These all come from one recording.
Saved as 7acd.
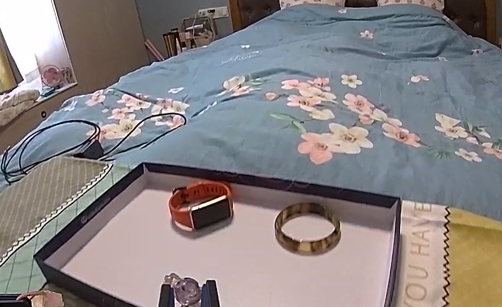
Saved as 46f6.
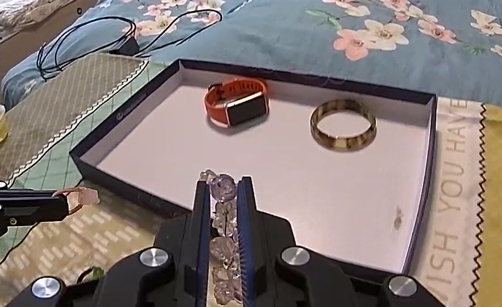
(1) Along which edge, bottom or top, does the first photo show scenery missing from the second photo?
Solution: top
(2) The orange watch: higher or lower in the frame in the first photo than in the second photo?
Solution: lower
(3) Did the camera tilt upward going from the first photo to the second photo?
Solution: no
